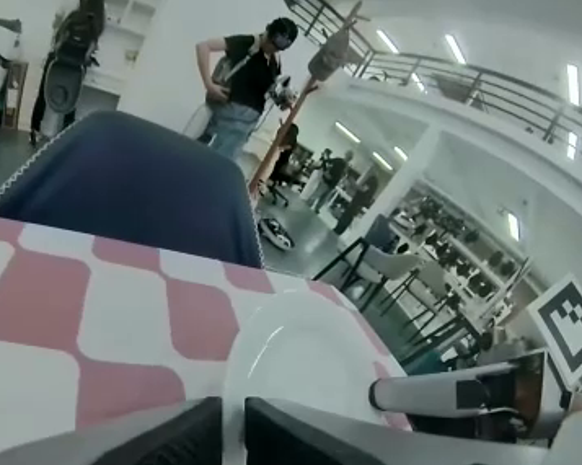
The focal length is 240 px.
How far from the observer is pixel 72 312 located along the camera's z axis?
11.5 cm

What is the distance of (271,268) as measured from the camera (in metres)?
2.04

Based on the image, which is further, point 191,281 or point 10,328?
point 191,281

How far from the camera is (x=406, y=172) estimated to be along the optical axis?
12.676 ft

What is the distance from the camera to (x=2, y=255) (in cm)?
10.5

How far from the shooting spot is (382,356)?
313mm

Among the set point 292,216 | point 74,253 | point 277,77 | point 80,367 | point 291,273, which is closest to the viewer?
point 80,367

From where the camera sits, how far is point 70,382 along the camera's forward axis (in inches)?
3.22

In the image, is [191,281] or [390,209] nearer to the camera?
[191,281]

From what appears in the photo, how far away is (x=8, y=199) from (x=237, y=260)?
36.0cm

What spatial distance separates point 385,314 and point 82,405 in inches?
123.93

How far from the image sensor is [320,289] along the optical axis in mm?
367

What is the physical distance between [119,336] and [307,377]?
0.12 meters

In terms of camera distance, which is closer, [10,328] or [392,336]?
[10,328]

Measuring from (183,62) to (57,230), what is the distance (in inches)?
126.10

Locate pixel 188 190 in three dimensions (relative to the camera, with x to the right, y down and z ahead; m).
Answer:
(-0.159, -0.072, 0.371)

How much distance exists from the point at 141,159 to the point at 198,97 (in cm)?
309.2

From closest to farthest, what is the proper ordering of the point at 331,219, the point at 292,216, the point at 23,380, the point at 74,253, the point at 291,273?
the point at 23,380 < the point at 74,253 < the point at 291,273 < the point at 292,216 < the point at 331,219

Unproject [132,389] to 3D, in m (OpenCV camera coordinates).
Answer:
(-0.088, 0.089, 0.103)

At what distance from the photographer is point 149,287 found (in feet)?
0.58

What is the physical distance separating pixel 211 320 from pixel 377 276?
1927 millimetres

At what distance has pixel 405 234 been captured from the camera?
392.4 centimetres

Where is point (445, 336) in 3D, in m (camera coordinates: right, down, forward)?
(1.085, 0.653, 1.517)
